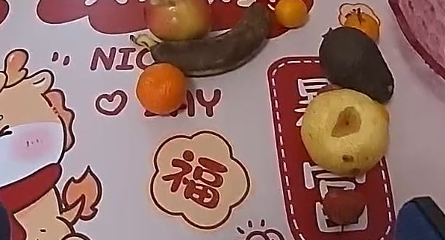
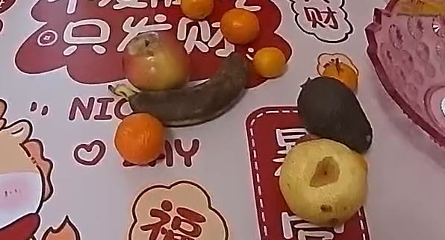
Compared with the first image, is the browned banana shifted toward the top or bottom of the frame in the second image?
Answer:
Bottom
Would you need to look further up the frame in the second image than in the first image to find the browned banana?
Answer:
No
